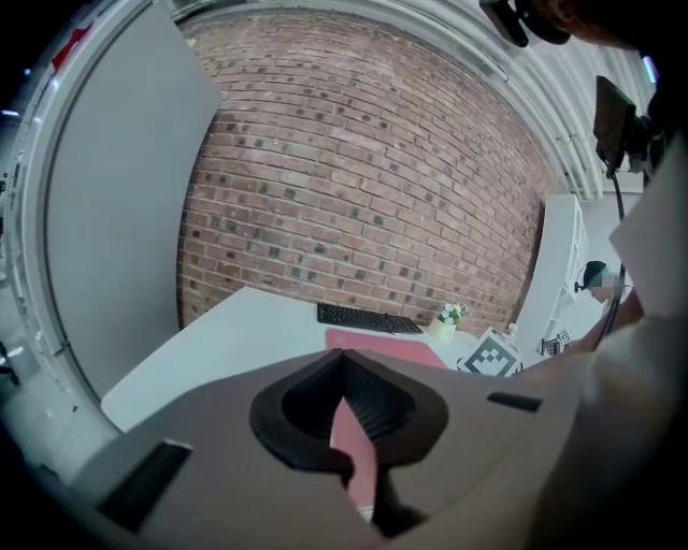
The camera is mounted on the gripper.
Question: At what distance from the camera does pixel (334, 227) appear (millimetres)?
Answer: Around 618 mm.

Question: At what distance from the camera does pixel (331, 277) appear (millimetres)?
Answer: Around 662 mm.

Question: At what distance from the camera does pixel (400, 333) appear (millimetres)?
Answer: Around 601 mm.

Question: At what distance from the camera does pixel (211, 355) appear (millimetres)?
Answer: Around 258 mm.

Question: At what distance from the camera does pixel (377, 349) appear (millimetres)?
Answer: Around 459 mm.

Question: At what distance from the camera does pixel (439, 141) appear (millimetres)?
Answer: Around 578 mm.

